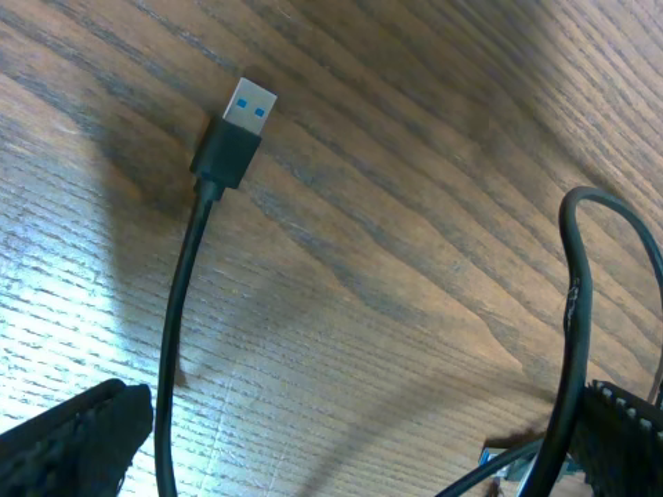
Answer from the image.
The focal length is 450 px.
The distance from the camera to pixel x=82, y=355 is 5.5 inches.
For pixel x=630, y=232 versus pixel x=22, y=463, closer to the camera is pixel x=22, y=463.
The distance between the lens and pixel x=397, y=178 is 6.1 inches.
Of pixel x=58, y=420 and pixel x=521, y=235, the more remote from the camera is pixel x=521, y=235.
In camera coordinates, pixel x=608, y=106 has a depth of 6.8 inches.
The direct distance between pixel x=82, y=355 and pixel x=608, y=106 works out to 8.2 inches.
